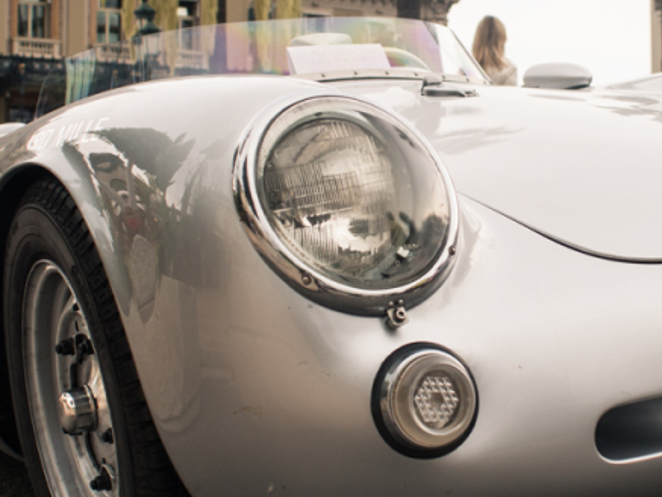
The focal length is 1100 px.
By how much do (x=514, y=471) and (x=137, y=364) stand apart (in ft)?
1.74

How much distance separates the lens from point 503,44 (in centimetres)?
490

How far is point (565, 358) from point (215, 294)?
456 mm

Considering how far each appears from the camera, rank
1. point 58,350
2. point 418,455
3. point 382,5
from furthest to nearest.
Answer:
point 382,5 > point 58,350 > point 418,455

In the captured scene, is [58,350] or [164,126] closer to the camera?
[164,126]

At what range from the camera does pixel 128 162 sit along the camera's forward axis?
5.23 feet

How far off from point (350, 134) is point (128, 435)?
0.53 metres

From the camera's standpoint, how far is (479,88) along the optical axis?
8.33 ft

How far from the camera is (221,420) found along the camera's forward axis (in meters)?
1.39

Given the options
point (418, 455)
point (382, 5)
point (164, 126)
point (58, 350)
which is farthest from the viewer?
point (382, 5)

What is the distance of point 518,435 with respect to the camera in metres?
1.36

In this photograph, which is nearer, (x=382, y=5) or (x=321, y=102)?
(x=321, y=102)

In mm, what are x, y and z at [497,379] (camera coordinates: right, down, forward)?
(208, 162, 1371)

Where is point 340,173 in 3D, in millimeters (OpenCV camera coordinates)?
(13, -103, 1481)

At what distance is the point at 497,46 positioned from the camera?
4.88 metres

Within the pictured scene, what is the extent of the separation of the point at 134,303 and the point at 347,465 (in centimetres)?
39

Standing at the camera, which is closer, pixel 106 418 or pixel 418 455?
pixel 418 455

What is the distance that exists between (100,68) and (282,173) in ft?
4.97

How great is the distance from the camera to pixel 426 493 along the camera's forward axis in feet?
4.42

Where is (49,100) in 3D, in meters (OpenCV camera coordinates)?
(-0.76, -0.40, 2.96)

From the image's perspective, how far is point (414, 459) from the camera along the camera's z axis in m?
1.33

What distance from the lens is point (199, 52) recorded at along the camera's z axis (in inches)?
114

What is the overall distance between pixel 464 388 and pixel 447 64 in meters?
1.93
